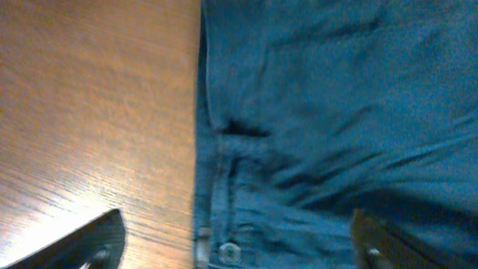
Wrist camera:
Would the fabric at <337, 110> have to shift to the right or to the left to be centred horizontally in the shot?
left

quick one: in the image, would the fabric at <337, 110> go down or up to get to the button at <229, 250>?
down

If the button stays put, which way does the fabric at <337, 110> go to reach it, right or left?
left

